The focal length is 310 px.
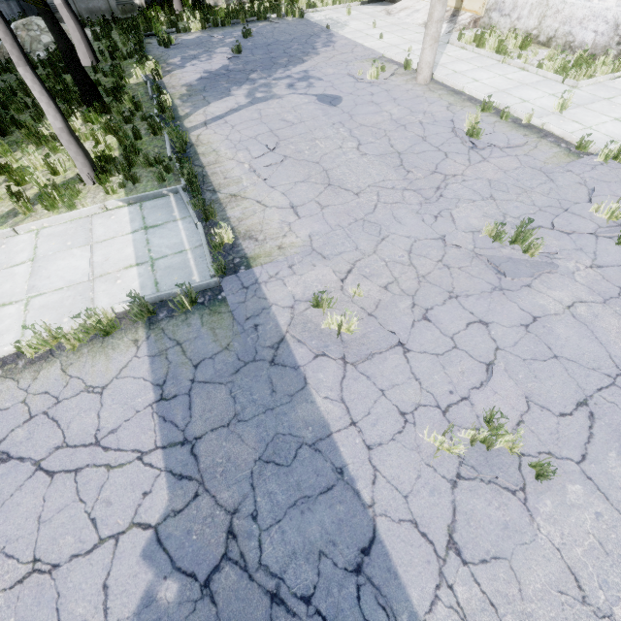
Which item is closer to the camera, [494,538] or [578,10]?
[494,538]

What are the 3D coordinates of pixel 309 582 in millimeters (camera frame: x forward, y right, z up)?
(2859, -13, -2506)

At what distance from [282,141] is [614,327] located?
25.8 ft

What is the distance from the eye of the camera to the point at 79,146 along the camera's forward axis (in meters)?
6.64

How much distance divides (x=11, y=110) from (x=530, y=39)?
61.1ft

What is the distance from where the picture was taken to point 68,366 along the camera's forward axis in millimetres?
4328

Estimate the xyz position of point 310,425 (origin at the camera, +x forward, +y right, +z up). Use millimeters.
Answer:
(3717, -6, -1376)

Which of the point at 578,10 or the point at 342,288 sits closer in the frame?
the point at 342,288

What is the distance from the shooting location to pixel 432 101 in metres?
9.39

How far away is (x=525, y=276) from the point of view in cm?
476

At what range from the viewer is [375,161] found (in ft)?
24.2

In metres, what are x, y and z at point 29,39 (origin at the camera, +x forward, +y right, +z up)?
(14.09, -12.74, 12.30)

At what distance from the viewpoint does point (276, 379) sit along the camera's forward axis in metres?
4.09

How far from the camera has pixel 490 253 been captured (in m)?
5.36

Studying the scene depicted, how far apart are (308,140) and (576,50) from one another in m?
10.7

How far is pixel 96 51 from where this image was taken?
1420 cm

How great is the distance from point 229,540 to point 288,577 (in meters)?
0.66

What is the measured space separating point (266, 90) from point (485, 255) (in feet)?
30.8

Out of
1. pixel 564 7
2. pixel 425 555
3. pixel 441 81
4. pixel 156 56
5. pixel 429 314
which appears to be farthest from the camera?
pixel 156 56

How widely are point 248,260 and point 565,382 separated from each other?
16.1 feet

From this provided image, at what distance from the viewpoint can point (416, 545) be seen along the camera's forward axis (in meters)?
2.99

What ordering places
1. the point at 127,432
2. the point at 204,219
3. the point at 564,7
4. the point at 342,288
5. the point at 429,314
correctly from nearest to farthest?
the point at 127,432 → the point at 429,314 → the point at 342,288 → the point at 204,219 → the point at 564,7

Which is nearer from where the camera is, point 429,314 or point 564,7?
point 429,314
